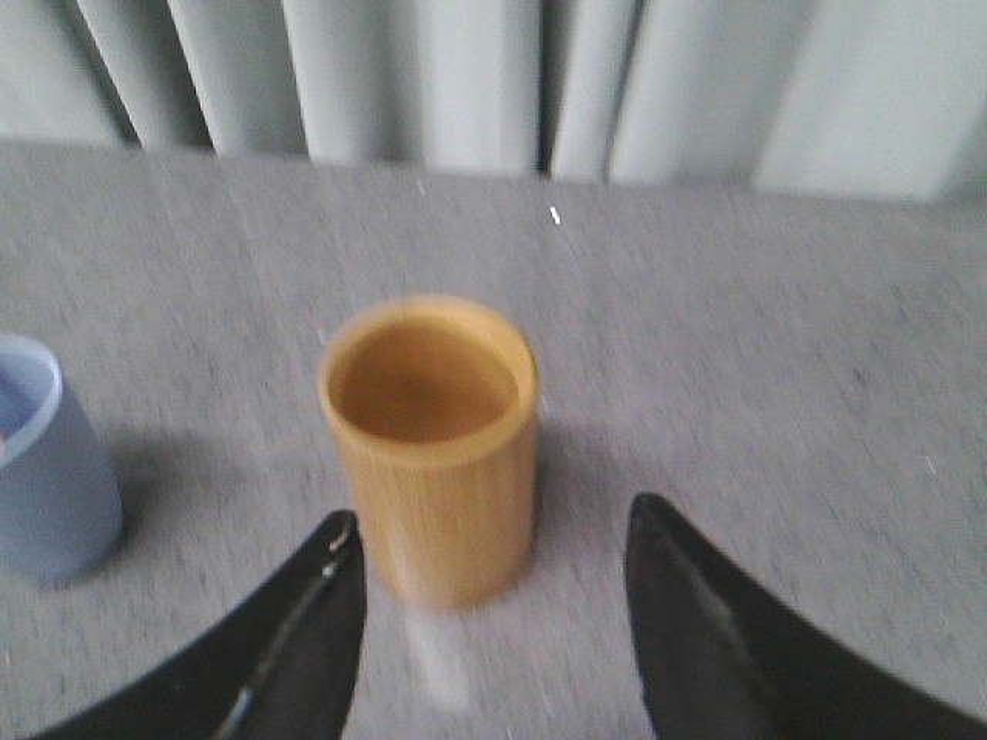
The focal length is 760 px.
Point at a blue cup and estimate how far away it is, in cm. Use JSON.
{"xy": [59, 497], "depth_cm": 31.7}
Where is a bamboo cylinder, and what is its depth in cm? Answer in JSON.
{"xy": [429, 376], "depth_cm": 32.7}
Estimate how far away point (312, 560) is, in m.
0.094
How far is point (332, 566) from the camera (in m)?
0.092
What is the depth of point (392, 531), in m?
0.290
